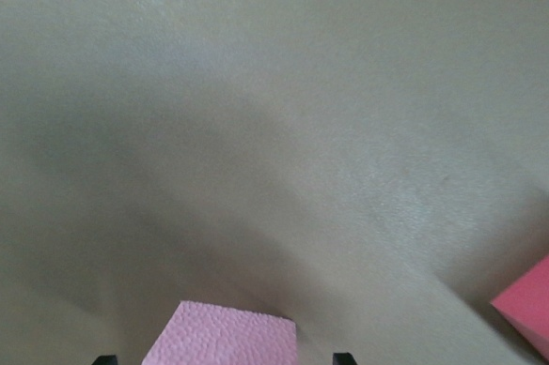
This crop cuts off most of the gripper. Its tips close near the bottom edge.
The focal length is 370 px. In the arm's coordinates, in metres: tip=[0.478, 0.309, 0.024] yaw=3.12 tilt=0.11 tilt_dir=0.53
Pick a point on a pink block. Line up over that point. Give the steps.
Pink block: at (230, 360)
Going straight down, the gripper lands at: (226, 358)
Gap right in the picture ~ 0.005 m
Gap up in the picture ~ 0.012 m
Picture right, in the arm's axes = (cos(yaw), sin(yaw)) = (cos(3.12), sin(3.12)) = (-1.000, 0.022)
Picture up, in the arm's axes = (-sin(yaw), cos(yaw)) = (-0.022, -1.000)
Move = gap right * picture right + gap up * picture up = 0.005 * (-1.000, 0.022) + 0.012 * (-0.022, -1.000) = (-0.005, -0.012) m
Target = tip + move = (0.478, 0.309) + (-0.005, -0.012) = (0.473, 0.297) m
Distance to move = sqrt((-0.005)**2 + (-0.012)**2) = 0.013 m
Lined up to begin with (within 0.02 m)? 0.013 < 0.02, so yes
